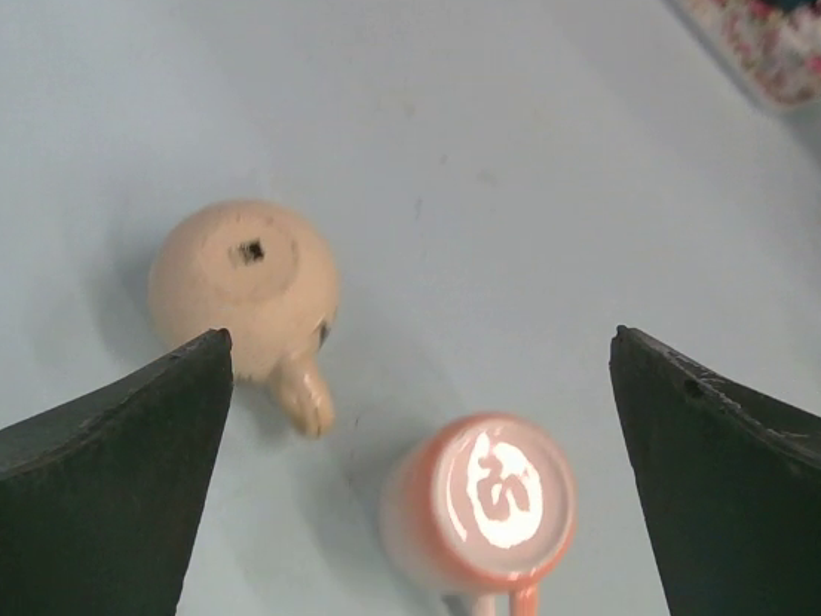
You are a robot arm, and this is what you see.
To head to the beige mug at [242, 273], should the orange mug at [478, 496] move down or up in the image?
Up

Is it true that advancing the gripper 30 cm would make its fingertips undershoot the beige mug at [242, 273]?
No

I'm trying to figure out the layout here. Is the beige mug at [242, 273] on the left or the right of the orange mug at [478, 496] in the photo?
Left

